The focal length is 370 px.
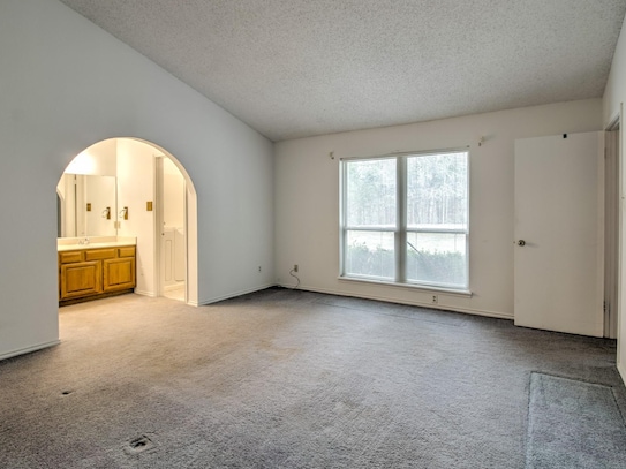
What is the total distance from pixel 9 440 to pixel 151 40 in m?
3.76

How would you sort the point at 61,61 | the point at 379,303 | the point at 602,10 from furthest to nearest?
the point at 379,303 > the point at 61,61 > the point at 602,10

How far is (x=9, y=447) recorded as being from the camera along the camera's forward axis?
6.30 feet

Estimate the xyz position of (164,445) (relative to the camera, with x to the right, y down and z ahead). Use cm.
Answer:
(-80, 114, 197)

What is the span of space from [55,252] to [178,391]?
6.63 feet

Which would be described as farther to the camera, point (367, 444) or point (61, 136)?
point (61, 136)

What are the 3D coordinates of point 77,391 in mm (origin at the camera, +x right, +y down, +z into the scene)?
(-1669, 1112, 2570)

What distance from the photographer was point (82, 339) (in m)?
3.64

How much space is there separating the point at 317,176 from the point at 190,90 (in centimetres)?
221

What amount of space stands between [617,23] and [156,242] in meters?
5.68

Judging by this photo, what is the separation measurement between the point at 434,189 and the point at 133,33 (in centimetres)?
397

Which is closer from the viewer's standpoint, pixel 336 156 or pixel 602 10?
pixel 602 10

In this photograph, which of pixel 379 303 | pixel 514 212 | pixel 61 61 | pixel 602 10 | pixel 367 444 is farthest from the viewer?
pixel 379 303

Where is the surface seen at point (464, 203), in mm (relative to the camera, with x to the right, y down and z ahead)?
(1899, -392, 4804)

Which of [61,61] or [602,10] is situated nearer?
[602,10]

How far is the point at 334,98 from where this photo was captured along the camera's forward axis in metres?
4.68

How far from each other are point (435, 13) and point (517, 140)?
186 cm

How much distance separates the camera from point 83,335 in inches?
147

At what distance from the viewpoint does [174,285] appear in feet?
20.2

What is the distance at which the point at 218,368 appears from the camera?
300cm

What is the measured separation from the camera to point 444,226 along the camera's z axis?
493cm

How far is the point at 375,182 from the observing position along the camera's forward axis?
5.47 metres

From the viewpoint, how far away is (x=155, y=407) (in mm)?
2373
